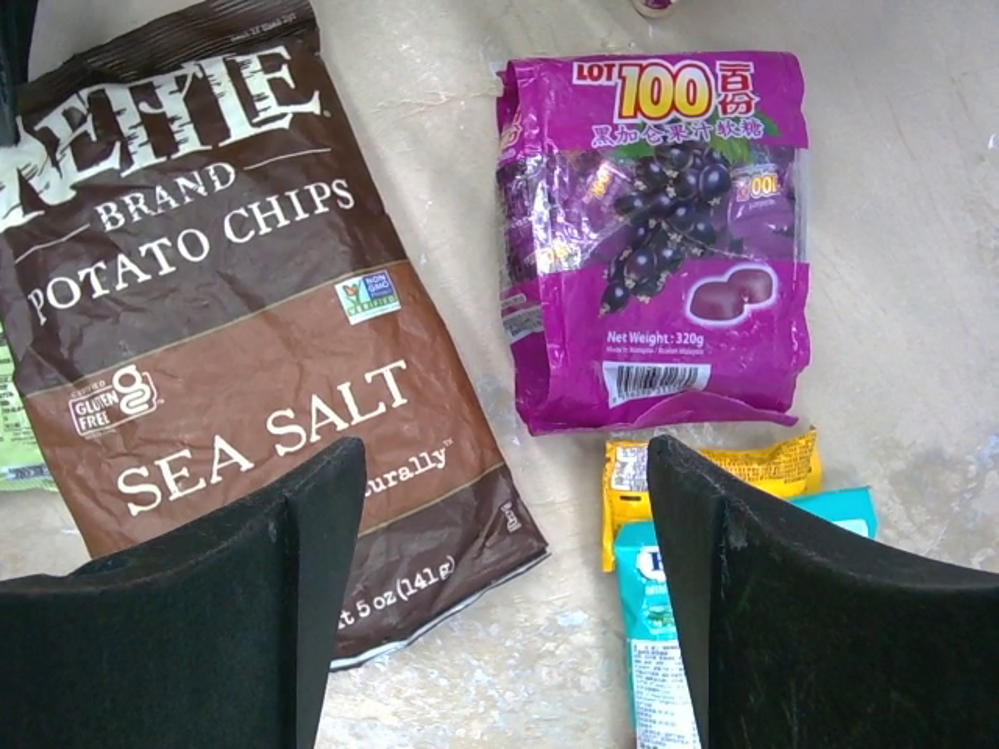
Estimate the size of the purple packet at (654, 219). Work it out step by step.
Physical span ≈ 16.1 cm
Edges: (649, 56), (661, 424)
Apparent span = √((661 - 649)² + (424 - 56)²) = 368 px
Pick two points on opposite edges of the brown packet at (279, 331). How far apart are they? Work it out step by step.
Physical span ≈ 15.9 cm
Edges: (38, 438), (414, 273)
Apparent span = √((414 - 38)² + (438 - 273)²) = 411 px
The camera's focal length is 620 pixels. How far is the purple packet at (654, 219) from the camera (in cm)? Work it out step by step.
Distance from the camera = focal length · physical span / apparent span = 620 · 16.1 / 368 = 27.1 cm
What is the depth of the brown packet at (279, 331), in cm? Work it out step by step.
Distance from the camera = focal length · physical span / apparent span = 620 · 15.9 / 411 = 24.0 cm
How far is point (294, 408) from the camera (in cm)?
24.6
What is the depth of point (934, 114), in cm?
34.0
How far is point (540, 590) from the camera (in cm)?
30.6
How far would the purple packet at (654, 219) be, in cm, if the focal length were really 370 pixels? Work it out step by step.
Distance from the camera = focal length · physical span / apparent span = 370 · 16.1 / 368 = 16.2 cm
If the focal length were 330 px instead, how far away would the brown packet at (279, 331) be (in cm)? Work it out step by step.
Distance from the camera = focal length · physical span / apparent span = 330 · 15.9 / 411 = 12.8 cm
